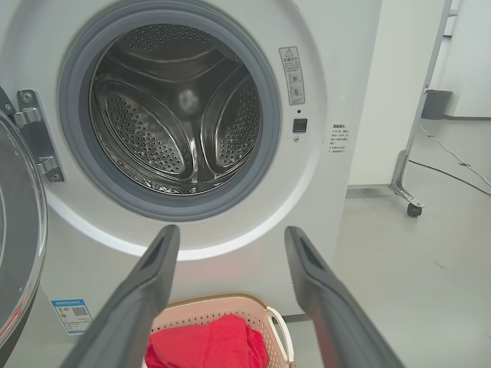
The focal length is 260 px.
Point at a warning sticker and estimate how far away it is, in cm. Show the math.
Pixel: (290, 74)
Endpoints: (287, 47), (299, 104)
Apparent span = √((299 - 287)² + (104 - 47)²) = 58 px
True span ≈ 7.9 cm
Distance = focal length × true span / apparent span = 260 × 7.9 / 58 = 35.4 cm
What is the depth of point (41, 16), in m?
0.32
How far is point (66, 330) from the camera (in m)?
0.56
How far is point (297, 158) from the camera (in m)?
0.44
